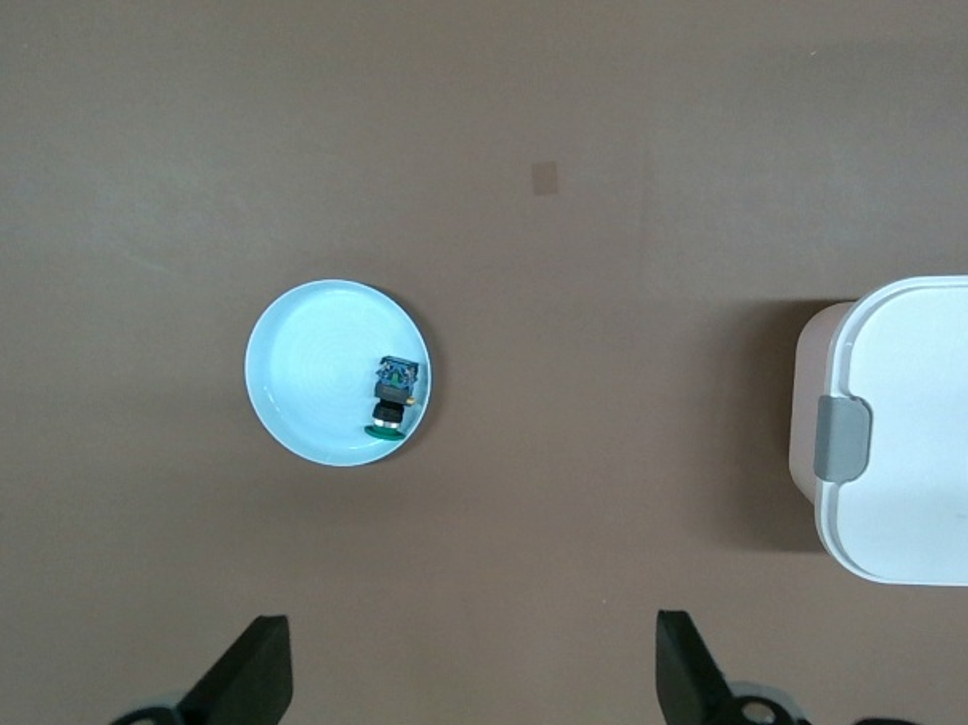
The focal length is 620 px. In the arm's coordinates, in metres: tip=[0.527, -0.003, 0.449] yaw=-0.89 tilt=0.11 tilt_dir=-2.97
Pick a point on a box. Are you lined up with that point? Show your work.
Box: pixel (927, 479)
Going straight down, the gripper lands at: (529, 370)
Offset right in the picture ~ 0.299 m
Offset up in the picture ~ -0.062 m
Picture right, in the arm's axes = (cos(yaw), sin(yaw)) = (cos(-0.89), sin(-0.89)) = (0.629, -0.777)
Picture up, in the arm's axes = (-sin(yaw), cos(yaw)) = (0.777, 0.629)
Move = offset right * picture right + offset up * picture up = 0.299 * (0.629, -0.777) + (-0.062) * (0.777, 0.629) = (0.140, -0.271) m
New position = tip + move = (0.527, -0.003) + (0.140, -0.271) = (0.667, -0.274) m
Distance to move = sqrt(0.140**2 + (-0.271)**2) = 0.305 m
Lined up (within 0.02 m)? 0.305 >= 0.02, so no
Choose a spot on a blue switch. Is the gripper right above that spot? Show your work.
Blue switch: pixel (388, 396)
Going straight down, the gripper lands at: (529, 370)
Offset right in the picture ~ -0.134 m
Offset up in the picture ~ -0.019 m
Picture right, in the arm's axes = (cos(yaw), sin(yaw)) = (cos(-0.89), sin(-0.89)) = (0.629, -0.777)
Picture up, in the arm's axes = (-sin(yaw), cos(yaw)) = (0.777, 0.629)
Move = offset right * picture right + offset up * picture up = -0.134 * (0.629, -0.777) + (-0.019) * (0.777, 0.629) = (-0.099, 0.092) m
New position = tip + move = (0.527, -0.003) + (-0.099, 0.092) = (0.428, 0.089) m
Distance to move = sqrt((-0.099)**2 + 0.092**2) = 0.135 m
Lined up (within 0.02 m)? 0.135 >= 0.02, so no
